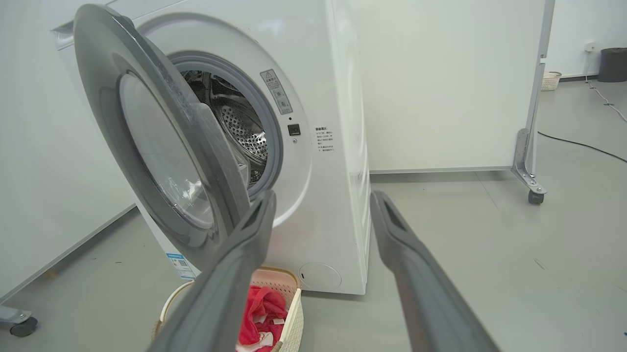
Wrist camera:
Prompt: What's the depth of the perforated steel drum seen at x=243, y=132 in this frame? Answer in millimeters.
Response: 907 millimeters

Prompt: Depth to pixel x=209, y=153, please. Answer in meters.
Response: 0.251 meters

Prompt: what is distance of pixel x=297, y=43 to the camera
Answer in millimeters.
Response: 360 millimeters

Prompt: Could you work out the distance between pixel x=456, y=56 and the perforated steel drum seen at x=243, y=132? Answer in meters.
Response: 0.775 meters

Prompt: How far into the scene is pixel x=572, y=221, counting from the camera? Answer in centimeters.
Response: 72.1 centimeters

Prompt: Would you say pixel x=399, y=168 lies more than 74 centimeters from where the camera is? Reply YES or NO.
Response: YES

